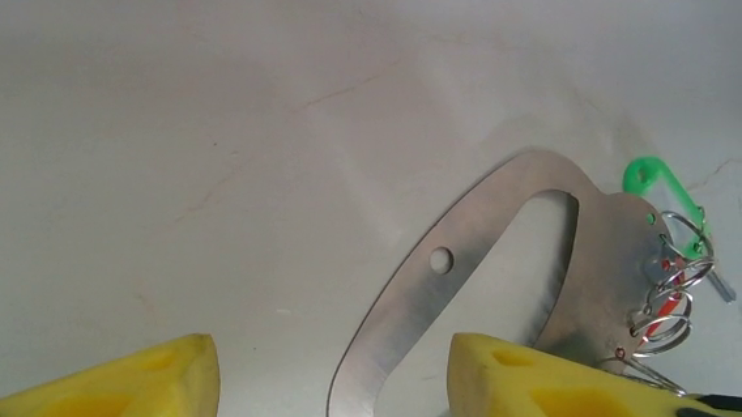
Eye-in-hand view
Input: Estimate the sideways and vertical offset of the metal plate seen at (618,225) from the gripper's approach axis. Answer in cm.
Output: right by 10.7, then down by 2.9
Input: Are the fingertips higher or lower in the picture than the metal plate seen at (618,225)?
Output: lower
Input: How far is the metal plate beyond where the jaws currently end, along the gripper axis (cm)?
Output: 9.4
